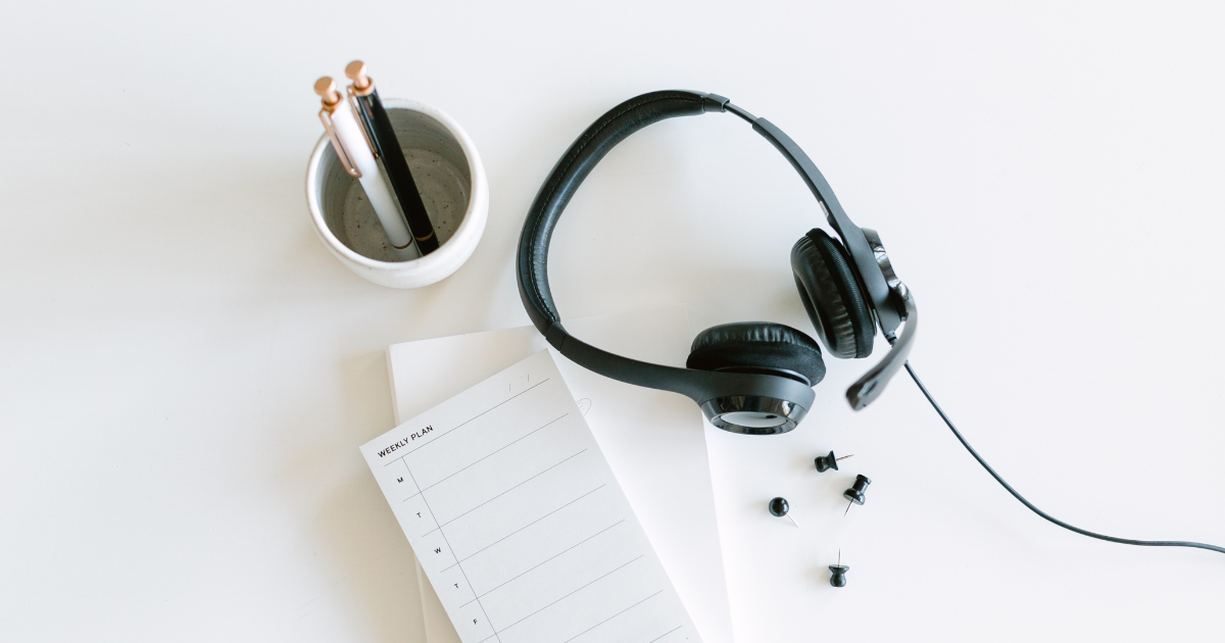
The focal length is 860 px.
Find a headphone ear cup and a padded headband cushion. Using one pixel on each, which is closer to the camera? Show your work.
Headphone ear cup: pixel (758, 350), depth ≈ 41.0 cm
Padded headband cushion: pixel (575, 178), depth ≈ 45.2 cm
Comparison: 41.0 < 45.2
Closer: headphone ear cup
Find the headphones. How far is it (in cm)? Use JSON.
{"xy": [740, 351], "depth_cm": 41.1}
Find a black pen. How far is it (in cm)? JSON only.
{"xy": [391, 155], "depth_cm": 37.7}
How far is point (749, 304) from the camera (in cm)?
47.3
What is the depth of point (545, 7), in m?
0.489
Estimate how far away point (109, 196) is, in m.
0.469
